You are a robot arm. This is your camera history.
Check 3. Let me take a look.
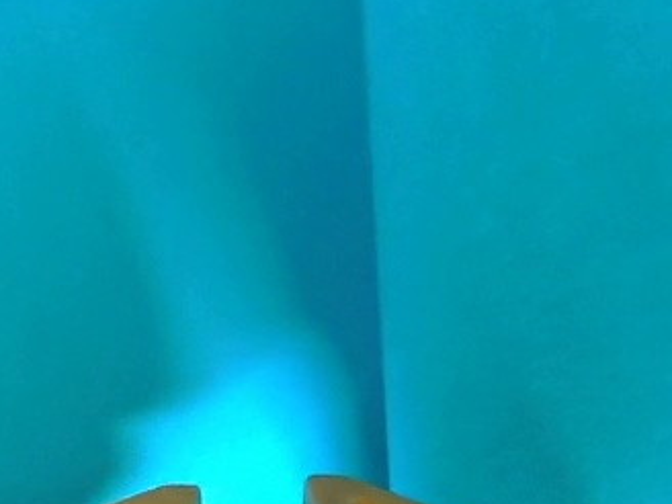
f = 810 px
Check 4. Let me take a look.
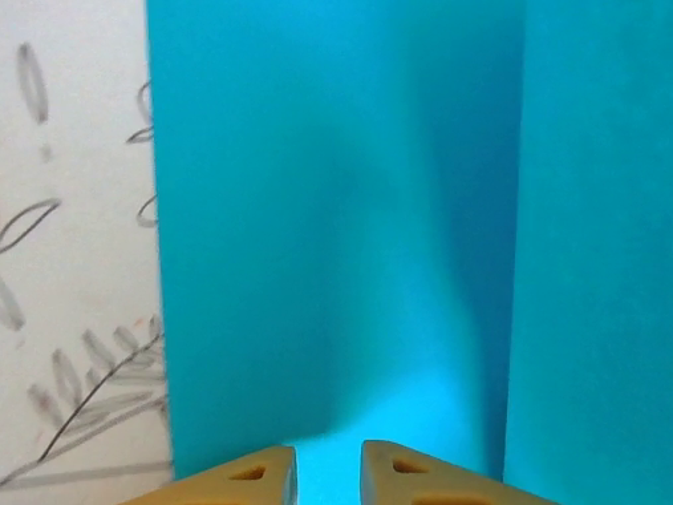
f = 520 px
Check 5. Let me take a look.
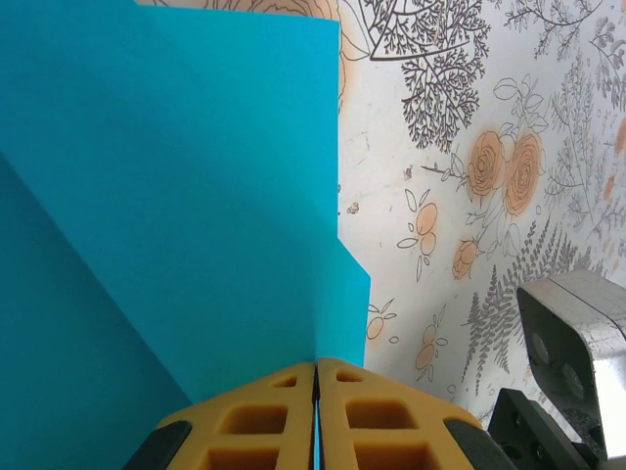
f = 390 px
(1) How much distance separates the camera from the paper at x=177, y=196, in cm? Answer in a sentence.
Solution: It's 7.1 centimetres away.
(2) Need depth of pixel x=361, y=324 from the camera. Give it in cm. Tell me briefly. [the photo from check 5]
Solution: Around 12.3 centimetres.
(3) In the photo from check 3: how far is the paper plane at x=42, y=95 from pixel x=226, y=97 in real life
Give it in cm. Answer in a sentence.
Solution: I get 2.0 centimetres.
